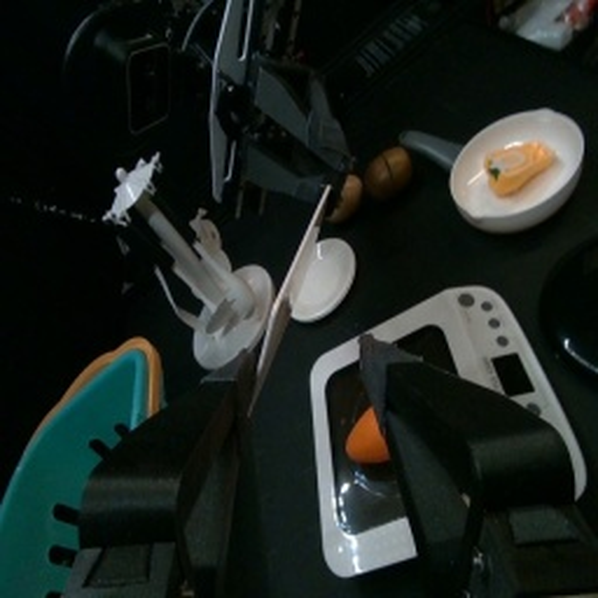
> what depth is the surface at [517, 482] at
0.071 meters
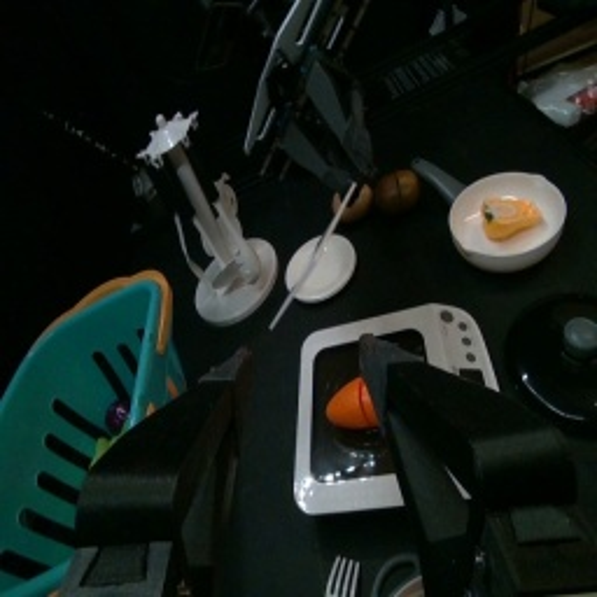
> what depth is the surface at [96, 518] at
0.069 meters
